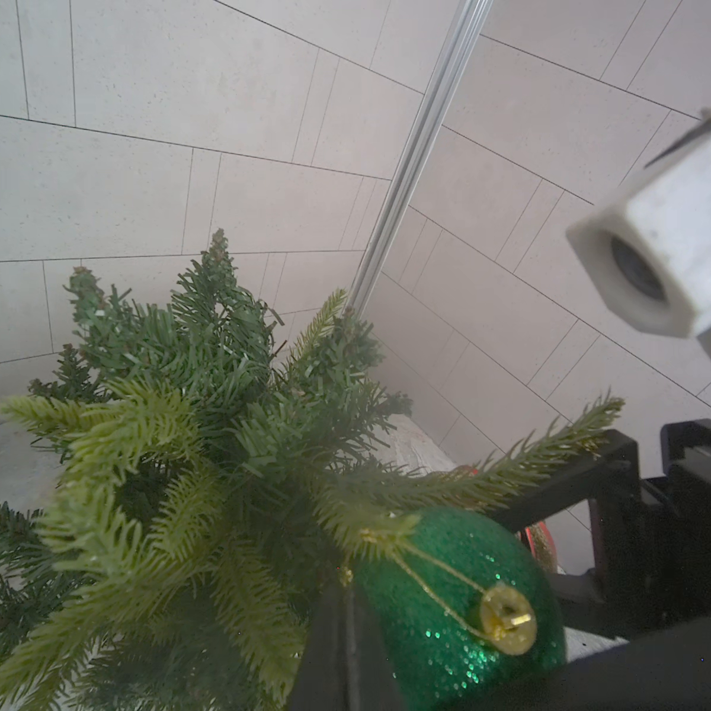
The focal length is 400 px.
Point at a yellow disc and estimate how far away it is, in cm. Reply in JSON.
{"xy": [509, 620], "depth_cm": 9.1}
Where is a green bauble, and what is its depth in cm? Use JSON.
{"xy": [445, 662], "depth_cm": 9.2}
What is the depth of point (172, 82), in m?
0.406
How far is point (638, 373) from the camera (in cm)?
56.8
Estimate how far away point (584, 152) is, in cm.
55.4
